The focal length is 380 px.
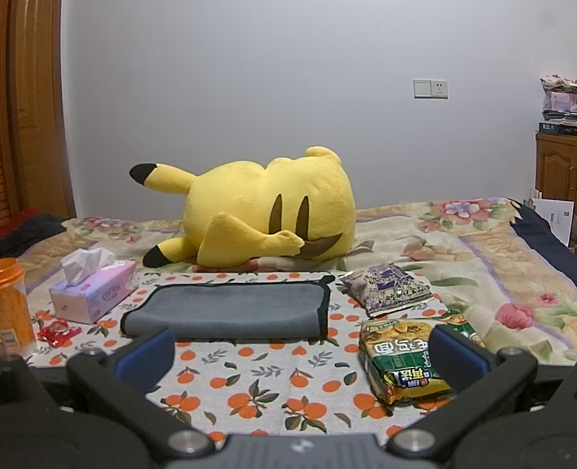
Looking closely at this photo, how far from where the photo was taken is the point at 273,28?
1.709 metres

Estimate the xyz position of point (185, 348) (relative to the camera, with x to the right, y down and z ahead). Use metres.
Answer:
(-0.142, 0.156, 0.499)

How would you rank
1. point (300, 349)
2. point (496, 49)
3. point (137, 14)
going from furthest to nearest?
1. point (137, 14)
2. point (496, 49)
3. point (300, 349)

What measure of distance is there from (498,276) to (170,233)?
897 millimetres

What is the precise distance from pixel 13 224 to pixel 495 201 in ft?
4.837

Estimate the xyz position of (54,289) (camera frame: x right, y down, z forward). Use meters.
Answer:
(-0.402, 0.094, 0.567)

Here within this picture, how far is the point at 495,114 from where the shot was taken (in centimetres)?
169.9

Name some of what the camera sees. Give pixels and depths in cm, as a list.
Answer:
- red wrapper (57, 331): 52.1 cm

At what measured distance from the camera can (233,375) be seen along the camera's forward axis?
439 mm

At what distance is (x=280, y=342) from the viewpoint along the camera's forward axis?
511mm

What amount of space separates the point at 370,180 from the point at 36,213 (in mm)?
1487

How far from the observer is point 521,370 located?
71 mm

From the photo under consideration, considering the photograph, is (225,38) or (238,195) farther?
(225,38)

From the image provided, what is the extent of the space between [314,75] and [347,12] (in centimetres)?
37.2

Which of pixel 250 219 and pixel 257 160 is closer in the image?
pixel 250 219

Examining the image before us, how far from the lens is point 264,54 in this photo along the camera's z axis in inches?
68.88

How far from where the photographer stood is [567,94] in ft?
4.542

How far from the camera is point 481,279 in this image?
0.669m
